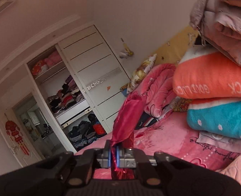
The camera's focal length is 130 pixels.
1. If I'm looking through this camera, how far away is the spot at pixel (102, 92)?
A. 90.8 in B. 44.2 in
A
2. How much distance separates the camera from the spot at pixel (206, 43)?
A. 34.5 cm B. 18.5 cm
A
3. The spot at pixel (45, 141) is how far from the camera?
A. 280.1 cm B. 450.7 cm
B
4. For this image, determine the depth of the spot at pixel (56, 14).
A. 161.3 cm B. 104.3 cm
A
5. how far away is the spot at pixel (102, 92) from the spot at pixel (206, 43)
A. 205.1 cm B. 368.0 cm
A
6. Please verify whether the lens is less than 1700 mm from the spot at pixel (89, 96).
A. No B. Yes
A
